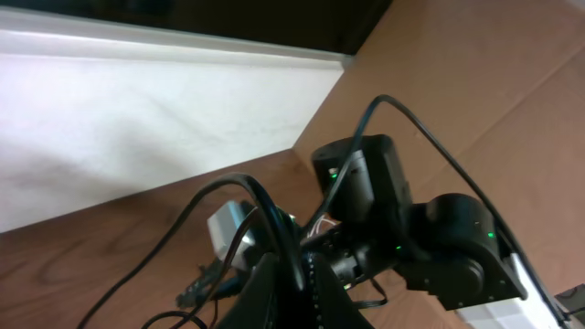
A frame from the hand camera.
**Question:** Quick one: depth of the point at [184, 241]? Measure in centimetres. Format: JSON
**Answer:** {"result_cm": 66.1}

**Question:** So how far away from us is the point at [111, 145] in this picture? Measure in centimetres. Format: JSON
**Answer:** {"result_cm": 51.9}

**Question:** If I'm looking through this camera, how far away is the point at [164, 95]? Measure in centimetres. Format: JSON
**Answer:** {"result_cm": 51.6}

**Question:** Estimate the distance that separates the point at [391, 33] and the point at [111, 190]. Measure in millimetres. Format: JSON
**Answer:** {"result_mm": 796}

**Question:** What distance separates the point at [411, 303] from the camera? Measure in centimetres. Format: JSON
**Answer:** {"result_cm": 89.7}

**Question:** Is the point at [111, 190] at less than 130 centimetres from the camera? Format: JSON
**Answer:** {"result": true}

